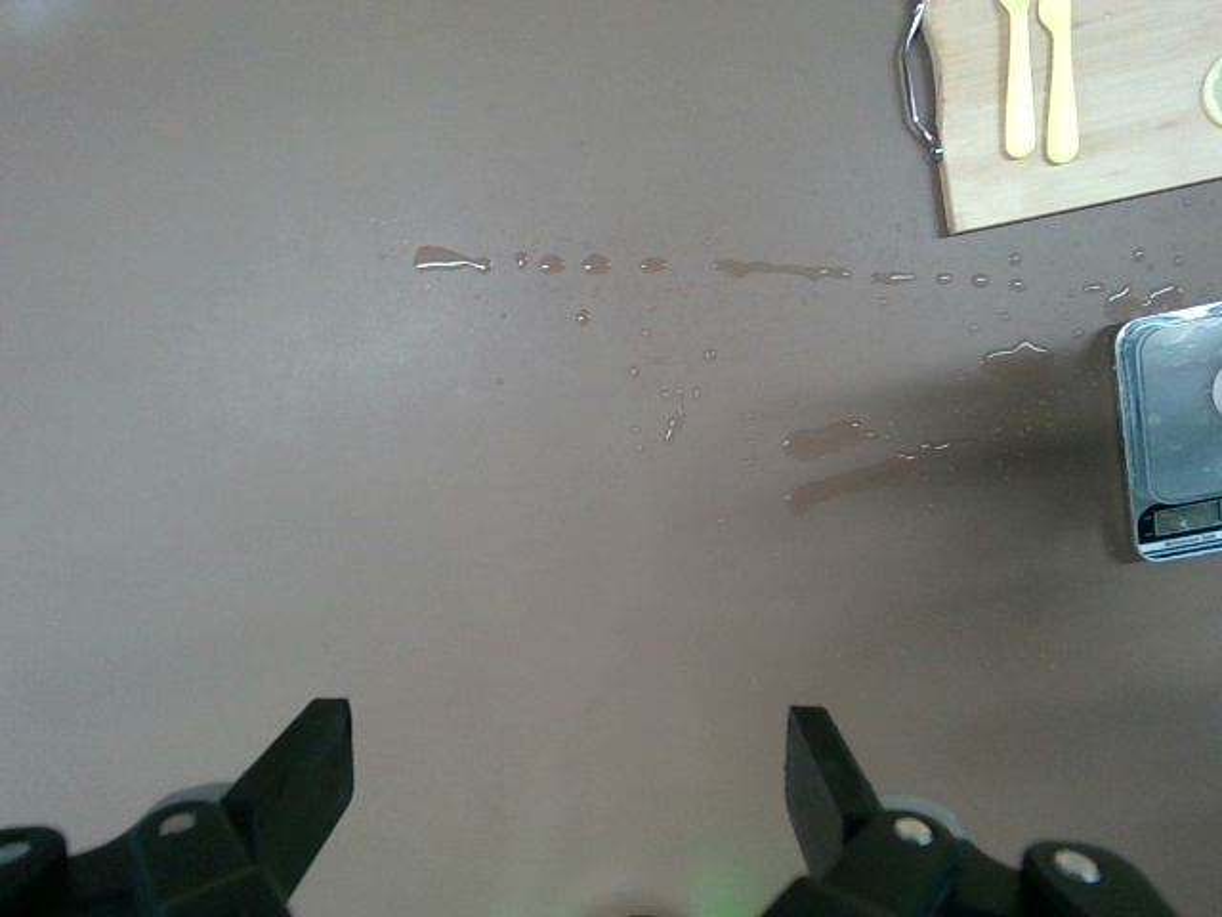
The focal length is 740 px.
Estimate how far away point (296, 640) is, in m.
0.67
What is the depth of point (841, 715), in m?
0.66
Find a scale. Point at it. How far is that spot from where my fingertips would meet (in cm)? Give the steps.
Where the fingertips would meet: at (570, 746), depth ≈ 16.4 cm
Scale: at (1169, 354), depth ≈ 56.5 cm
Ahead = object depth − fingertip depth = 56.5 − 16.4 = 40.1 cm
Right of the fingertips ≈ 43.6 cm
Down from the fingertips ≈ -14.9 cm
Distance = √(ahead² + right² + down²) = √(40.1² + 43.6² + (-14.9)²) = 61.1 cm
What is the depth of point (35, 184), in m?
0.61
